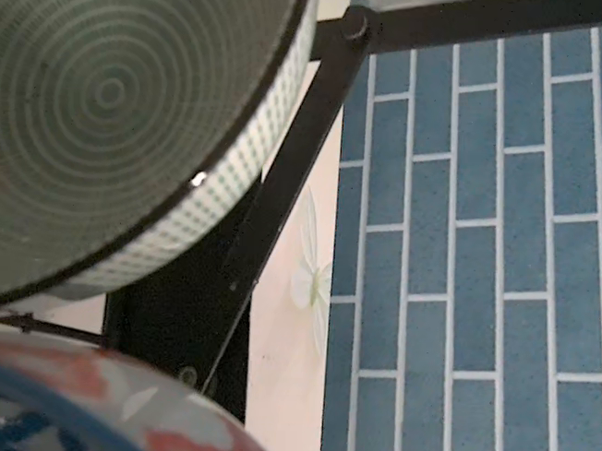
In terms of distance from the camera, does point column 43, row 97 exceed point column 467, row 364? No.
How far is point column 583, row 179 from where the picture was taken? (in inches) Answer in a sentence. Point column 583, row 179 appears at a camera distance of 20.4 inches.
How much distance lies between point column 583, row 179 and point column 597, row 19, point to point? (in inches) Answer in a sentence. The direct distance between point column 583, row 179 and point column 597, row 19 works out to 15.2 inches.
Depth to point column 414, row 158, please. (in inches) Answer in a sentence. Point column 414, row 158 lies at roughly 22.9 inches from the camera.
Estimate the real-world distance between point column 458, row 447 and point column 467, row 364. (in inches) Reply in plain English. Straight-line distance, point column 458, row 447 to point column 467, row 364: 2.5 inches.
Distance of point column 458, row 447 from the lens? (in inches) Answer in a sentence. In this image, the depth of point column 458, row 447 is roughly 18.8 inches.
